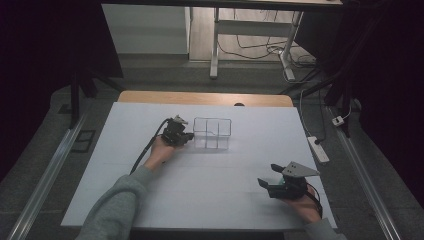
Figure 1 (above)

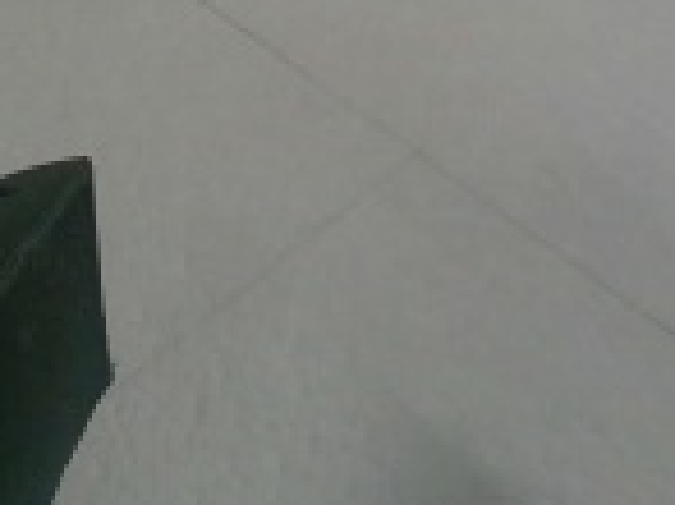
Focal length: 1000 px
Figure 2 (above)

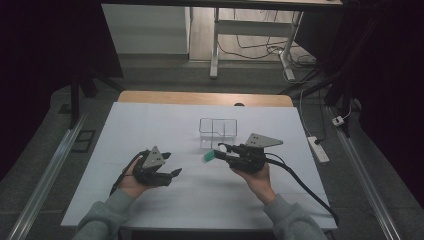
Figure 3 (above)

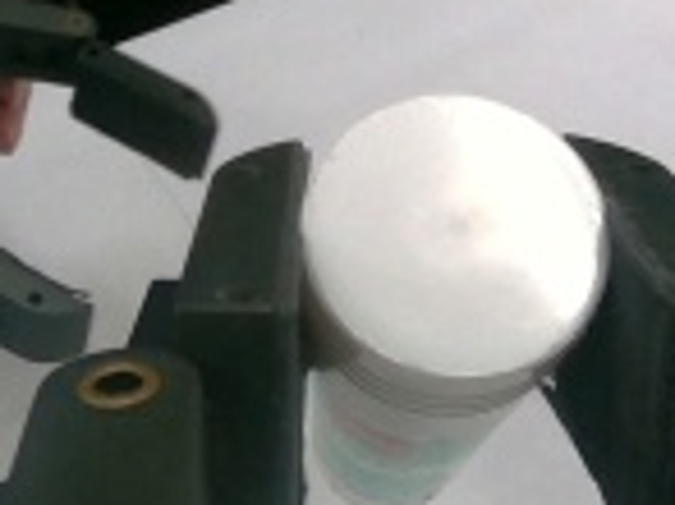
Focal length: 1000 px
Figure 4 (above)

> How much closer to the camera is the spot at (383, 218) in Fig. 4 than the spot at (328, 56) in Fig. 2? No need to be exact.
114 millimetres
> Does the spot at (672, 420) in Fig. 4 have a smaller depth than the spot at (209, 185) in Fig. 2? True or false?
true
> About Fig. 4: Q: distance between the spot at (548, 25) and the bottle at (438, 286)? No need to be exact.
around 402 millimetres
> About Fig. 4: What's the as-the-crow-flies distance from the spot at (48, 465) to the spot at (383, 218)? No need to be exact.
around 36 millimetres
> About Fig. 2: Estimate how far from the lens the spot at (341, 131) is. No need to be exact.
around 188 millimetres
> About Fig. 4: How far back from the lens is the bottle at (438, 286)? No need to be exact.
around 85 millimetres
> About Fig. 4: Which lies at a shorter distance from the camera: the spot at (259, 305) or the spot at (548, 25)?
the spot at (259, 305)
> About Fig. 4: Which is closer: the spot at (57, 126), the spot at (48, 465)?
the spot at (48, 465)
